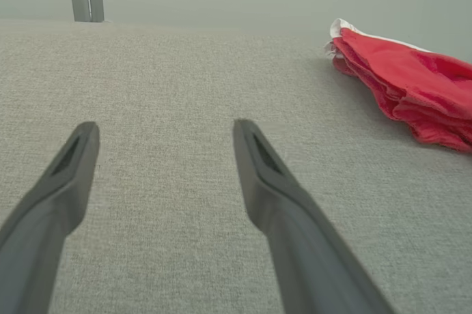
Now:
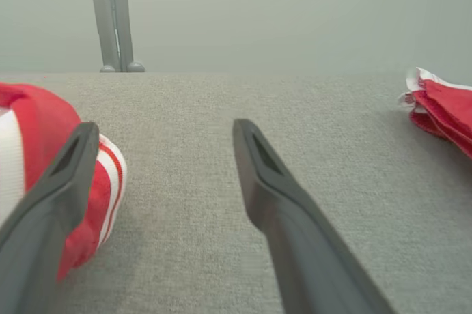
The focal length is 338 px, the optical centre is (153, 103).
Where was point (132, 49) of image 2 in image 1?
[103, 10]
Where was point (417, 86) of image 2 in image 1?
[337, 34]
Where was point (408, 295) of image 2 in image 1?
[302, 174]
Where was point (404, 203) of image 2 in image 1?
[313, 119]
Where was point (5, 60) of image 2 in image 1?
out of view
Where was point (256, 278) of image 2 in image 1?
[190, 162]
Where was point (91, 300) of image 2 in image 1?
hidden
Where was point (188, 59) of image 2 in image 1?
[156, 21]
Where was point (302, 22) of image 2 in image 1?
out of view
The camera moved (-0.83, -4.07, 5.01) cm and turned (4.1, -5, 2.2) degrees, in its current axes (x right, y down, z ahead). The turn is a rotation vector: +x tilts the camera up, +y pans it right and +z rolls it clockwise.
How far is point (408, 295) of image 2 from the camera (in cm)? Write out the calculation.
In image 1: (302, 174)
Lens distortion: too large to triangulate
Depth ~ 18.0 cm
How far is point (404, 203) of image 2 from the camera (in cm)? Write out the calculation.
In image 1: (313, 119)
Lens distortion: small
Without the rotation = (313, 119) rotated by (-4.1, 5, -2.2) degrees = (353, 138)
Parallax in y = 138 - 203 = -65 px
Pixels from centre = 138 - 103 = 35 px
Depth = (focal length * move down - pixels from centre * move ahead) / parallax = (338 * (-4.07) - 35 * 5.01) / (-65) = (-1375.66 - 175.35) / (-65) = -1551.01 / (-65) = 23.9 cm
